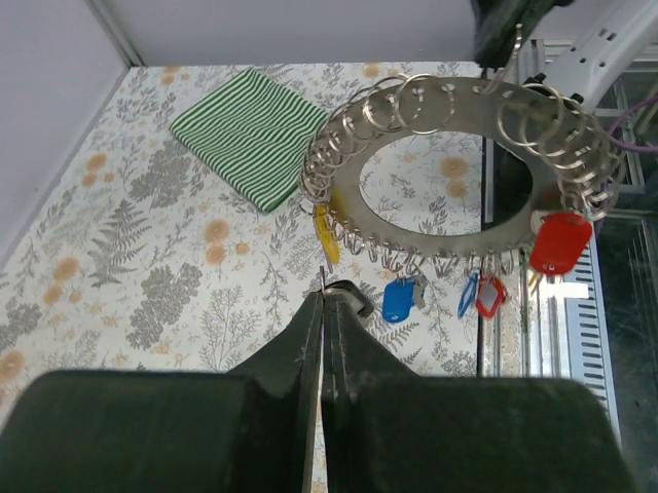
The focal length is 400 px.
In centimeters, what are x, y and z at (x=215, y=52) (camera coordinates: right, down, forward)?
(-24.2, -41.5, 82.5)

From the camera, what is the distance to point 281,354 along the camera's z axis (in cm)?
8.7

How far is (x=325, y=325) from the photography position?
10.9 cm

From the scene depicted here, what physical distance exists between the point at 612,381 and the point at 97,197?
29.92 inches

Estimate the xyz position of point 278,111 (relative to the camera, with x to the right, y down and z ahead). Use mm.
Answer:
(-90, -238, 676)

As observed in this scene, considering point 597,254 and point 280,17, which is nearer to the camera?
point 597,254

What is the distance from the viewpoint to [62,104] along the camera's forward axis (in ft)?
2.38

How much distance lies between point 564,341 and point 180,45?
2.853 feet

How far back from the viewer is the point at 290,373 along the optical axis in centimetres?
7.4

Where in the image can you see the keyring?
(452,115)

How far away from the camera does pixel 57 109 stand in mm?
714

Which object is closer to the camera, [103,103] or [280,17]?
[280,17]

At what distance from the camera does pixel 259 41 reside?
2.570 feet

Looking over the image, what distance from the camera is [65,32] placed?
71.9 cm

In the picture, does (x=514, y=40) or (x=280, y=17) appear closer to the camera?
(x=514, y=40)

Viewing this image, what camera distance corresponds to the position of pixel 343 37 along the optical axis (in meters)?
0.74

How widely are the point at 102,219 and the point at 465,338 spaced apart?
0.57 meters

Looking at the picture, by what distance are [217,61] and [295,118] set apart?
0.32 m
